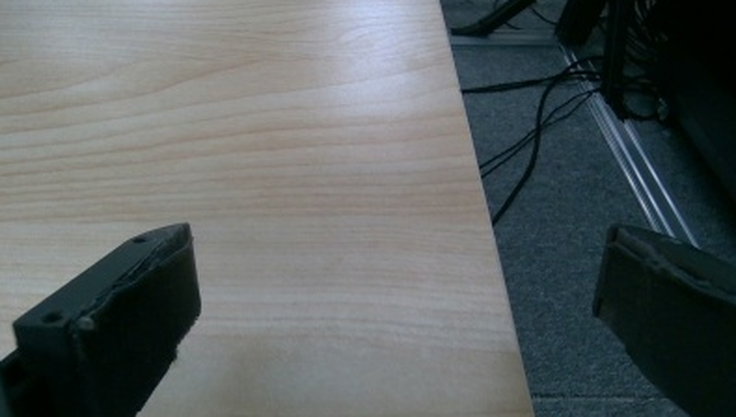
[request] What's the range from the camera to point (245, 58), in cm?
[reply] 18.1
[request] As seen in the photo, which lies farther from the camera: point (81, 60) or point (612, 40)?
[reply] point (612, 40)
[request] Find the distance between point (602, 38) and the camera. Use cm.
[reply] 123.7
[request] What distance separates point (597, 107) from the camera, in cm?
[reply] 113.6
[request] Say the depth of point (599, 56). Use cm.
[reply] 123.7
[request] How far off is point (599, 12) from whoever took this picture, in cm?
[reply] 118.1
